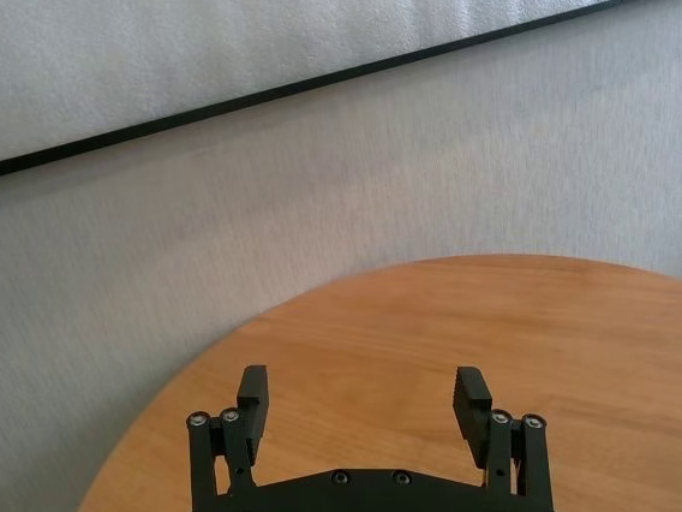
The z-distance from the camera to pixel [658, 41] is 84.0 cm.
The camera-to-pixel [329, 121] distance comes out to 55.9 cm.
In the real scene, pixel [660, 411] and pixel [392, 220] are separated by 38.5 cm, point to point.
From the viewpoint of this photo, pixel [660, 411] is 33.4 cm away.
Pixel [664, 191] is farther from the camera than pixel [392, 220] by 34.6 cm.
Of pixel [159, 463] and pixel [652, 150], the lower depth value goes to pixel [159, 463].
